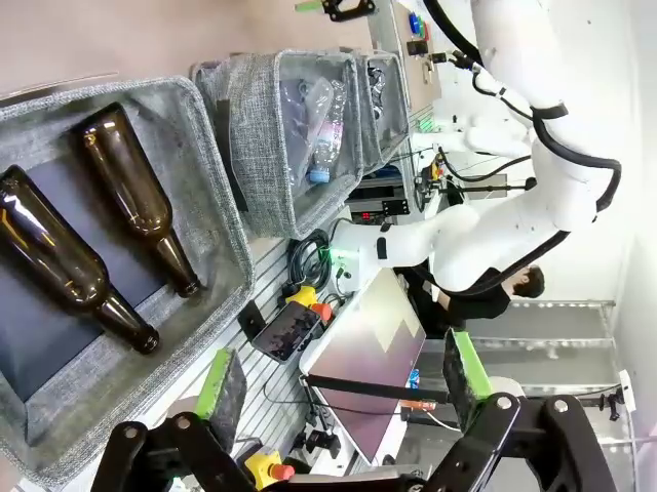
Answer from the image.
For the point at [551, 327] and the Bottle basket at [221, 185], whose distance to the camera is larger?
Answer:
Between the point at [551, 327] and the Bottle basket at [221, 185], the one lying at greater depth is the point at [551, 327].
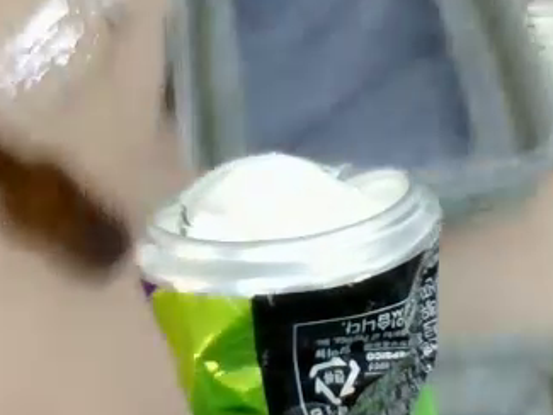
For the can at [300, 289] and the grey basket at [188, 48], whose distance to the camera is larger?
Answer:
Between the can at [300, 289] and the grey basket at [188, 48], the one lying at greater depth is the grey basket.
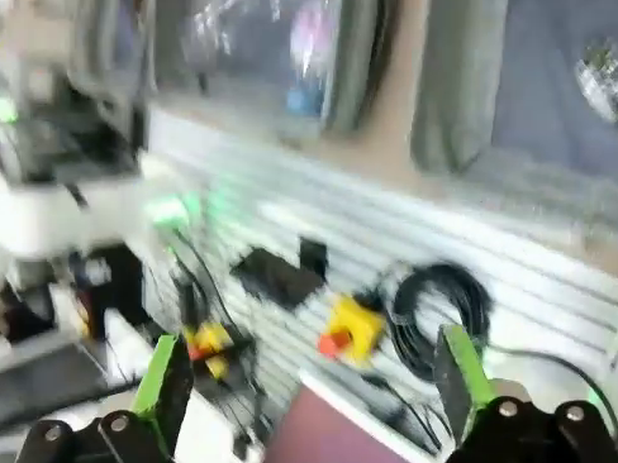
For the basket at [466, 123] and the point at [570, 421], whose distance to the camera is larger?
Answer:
Between the basket at [466, 123] and the point at [570, 421], the one lying at greater depth is the basket at [466, 123].
